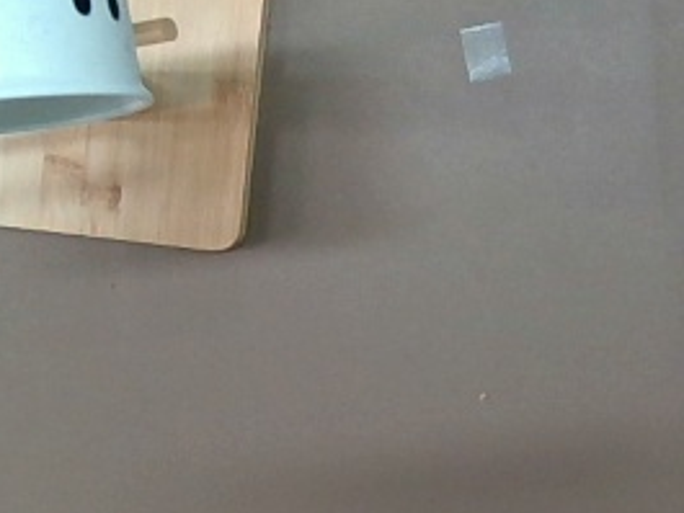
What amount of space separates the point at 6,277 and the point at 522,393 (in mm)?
309

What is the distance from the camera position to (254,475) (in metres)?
0.59

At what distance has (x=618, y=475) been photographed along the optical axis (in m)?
0.55

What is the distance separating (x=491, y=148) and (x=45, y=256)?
26.7 cm

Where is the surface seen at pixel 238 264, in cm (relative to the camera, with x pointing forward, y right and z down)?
(58.9, -5.7, 0.5)

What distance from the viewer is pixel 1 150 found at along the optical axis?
0.61 metres

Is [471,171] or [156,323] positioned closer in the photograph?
[471,171]

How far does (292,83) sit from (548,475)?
266 millimetres

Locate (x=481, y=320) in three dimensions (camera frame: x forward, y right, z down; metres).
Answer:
(0.561, 0.080, 0.036)

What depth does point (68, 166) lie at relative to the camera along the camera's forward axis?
601mm

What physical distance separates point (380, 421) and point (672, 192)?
0.689 ft

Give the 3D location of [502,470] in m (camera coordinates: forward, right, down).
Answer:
(0.560, 0.092, 0.122)

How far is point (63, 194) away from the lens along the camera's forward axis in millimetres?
602

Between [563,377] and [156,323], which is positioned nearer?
[563,377]

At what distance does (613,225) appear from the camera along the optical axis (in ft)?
1.79

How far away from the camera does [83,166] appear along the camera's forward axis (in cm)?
59.9

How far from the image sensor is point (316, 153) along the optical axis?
1.898ft

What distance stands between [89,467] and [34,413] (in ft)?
0.15

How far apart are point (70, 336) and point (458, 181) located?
0.24 m

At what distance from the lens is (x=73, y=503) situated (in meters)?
0.61
